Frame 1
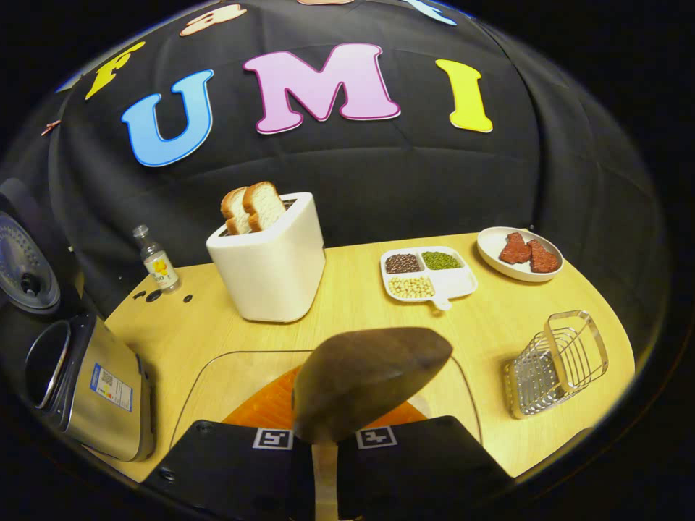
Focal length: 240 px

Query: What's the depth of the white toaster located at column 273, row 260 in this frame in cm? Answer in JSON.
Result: {"result_cm": 27.7}
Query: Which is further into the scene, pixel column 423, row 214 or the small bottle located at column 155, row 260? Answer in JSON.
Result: {"result": "pixel column 423, row 214"}
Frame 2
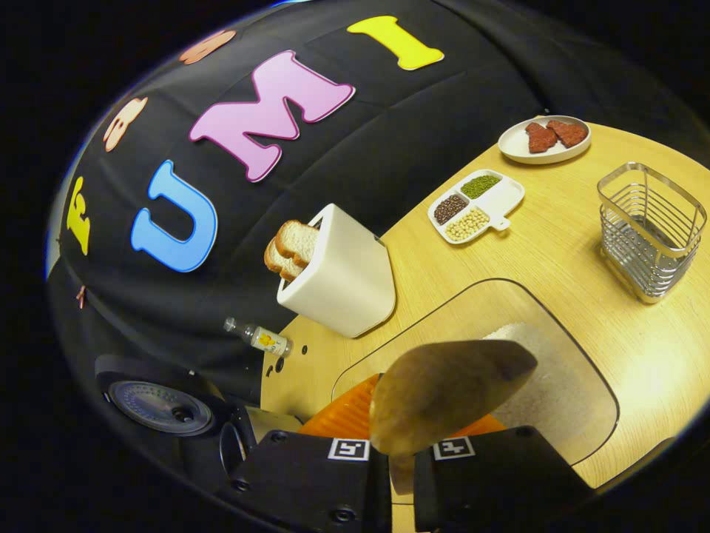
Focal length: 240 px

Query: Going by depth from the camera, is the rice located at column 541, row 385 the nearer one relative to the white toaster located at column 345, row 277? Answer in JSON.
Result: {"result": true}
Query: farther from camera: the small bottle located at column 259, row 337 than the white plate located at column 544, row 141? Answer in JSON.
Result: {"result": true}
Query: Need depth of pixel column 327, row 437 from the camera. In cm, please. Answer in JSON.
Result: {"result_cm": 6.6}
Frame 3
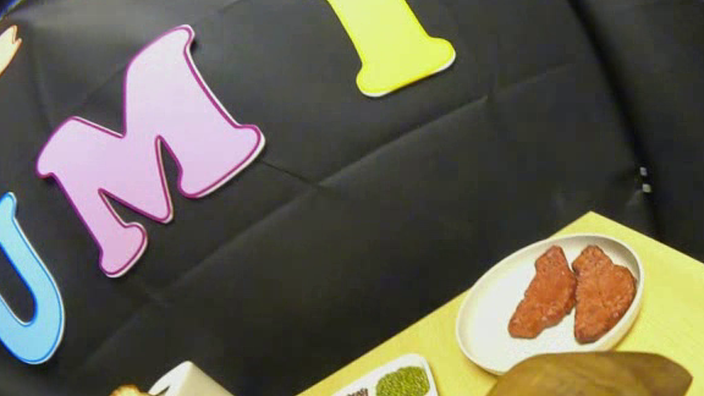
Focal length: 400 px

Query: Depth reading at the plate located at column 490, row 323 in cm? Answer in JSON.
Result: {"result_cm": 38.2}
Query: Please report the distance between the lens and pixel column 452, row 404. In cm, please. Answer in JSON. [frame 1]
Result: {"result_cm": 19.5}
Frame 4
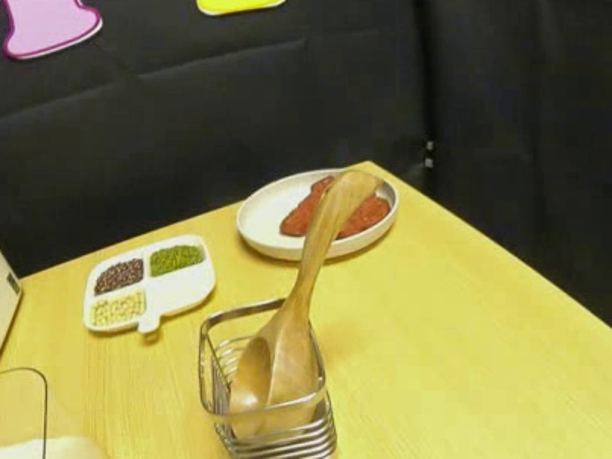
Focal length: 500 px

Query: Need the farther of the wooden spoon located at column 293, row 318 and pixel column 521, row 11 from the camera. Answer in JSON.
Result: {"result": "pixel column 521, row 11"}
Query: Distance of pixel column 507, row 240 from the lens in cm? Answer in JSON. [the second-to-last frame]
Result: {"result_cm": 64.1}
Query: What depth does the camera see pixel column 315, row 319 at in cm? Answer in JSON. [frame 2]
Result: {"result_cm": 36.6}
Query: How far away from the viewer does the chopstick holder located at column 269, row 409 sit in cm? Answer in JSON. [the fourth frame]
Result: {"result_cm": 27.7}
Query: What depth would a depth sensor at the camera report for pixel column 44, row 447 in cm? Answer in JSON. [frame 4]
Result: {"result_cm": 33.3}
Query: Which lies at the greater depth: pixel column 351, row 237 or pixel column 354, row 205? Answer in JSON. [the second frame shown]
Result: {"result": "pixel column 354, row 205"}
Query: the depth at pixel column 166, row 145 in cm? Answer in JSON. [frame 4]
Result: {"result_cm": 77.9}
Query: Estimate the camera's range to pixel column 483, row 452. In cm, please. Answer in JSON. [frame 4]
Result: {"result_cm": 29.8}
